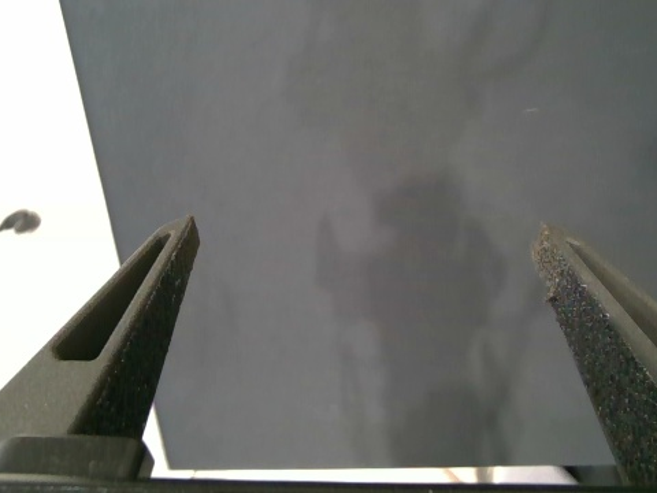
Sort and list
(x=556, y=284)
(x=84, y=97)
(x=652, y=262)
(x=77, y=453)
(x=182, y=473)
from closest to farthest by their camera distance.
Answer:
(x=77, y=453) < (x=556, y=284) < (x=652, y=262) < (x=84, y=97) < (x=182, y=473)

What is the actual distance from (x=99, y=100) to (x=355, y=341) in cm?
27.3

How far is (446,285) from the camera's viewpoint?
0.32 m

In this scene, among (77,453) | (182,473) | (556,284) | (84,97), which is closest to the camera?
(77,453)

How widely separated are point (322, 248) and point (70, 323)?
253 mm

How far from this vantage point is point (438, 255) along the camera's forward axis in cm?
31.6

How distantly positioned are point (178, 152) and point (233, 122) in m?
0.05

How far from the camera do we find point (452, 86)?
0.29 m

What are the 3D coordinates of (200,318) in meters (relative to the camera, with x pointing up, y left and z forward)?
(-0.058, 0.104, 0.361)

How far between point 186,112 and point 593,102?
280mm

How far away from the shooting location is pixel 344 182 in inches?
12.59

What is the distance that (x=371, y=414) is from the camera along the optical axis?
346 millimetres

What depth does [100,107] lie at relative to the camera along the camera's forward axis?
1.132 feet

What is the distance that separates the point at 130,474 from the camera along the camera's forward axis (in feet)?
0.20

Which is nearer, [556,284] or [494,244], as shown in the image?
[556,284]

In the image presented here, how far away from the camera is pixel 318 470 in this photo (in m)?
0.36

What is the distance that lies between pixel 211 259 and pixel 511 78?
0.25 metres

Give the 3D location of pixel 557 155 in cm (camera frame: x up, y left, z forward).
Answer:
(6.0, -15.0, 28.9)

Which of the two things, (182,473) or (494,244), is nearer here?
(494,244)

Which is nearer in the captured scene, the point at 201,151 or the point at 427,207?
the point at 427,207

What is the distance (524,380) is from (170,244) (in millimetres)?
293

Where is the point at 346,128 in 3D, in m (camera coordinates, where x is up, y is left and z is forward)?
(0.083, -0.013, 0.313)

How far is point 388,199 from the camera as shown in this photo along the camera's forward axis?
0.32 metres
